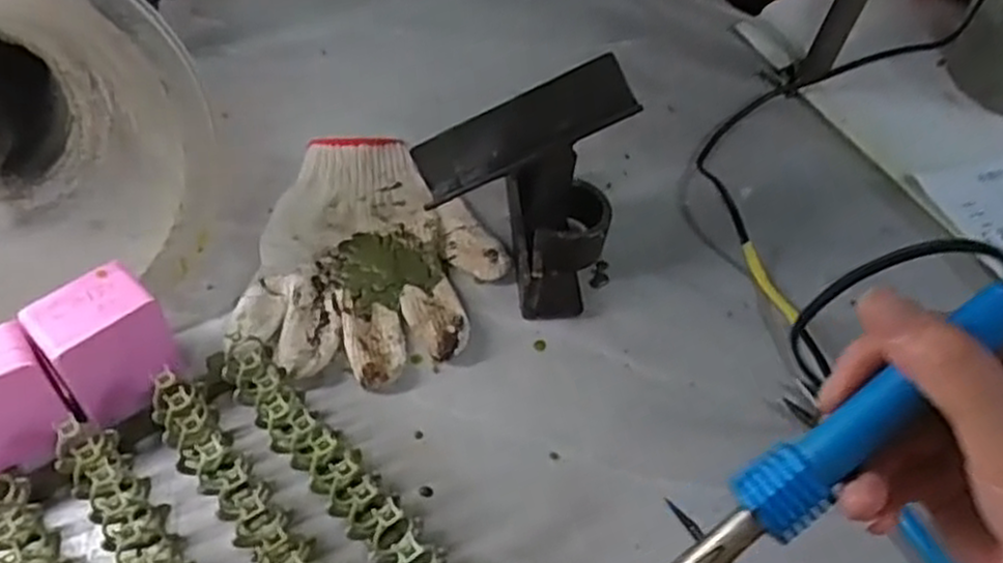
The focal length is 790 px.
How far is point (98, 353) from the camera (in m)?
0.39
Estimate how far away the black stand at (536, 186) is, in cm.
47.8
